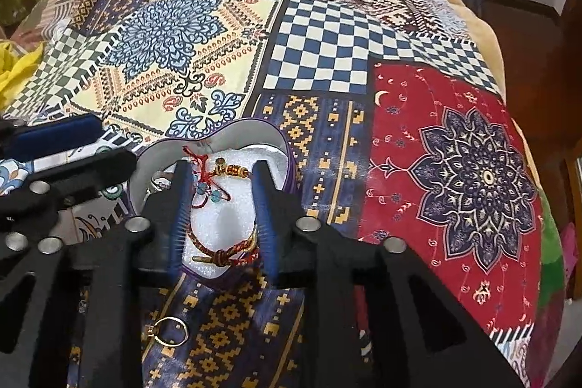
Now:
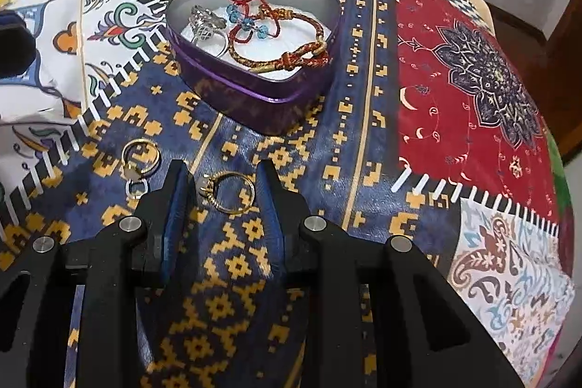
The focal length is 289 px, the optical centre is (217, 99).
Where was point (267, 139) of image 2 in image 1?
[221, 295]
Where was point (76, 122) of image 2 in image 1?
hidden
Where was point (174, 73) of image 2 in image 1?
hidden
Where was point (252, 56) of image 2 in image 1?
[199, 240]
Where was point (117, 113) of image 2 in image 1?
hidden
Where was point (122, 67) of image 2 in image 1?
[106, 220]
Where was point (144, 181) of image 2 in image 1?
hidden
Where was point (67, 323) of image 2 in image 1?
on the gripper
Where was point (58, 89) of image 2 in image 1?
hidden
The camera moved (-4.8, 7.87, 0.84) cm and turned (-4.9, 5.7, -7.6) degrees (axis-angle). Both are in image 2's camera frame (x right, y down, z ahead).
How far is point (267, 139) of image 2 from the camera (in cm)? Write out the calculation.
Match in image 1: (221, 295)
Lens distortion: too large to triangulate
Depth: about 13.1 cm
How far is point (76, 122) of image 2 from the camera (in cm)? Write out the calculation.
Match in image 1: hidden, so can't triangulate
Depth: about 14.3 cm
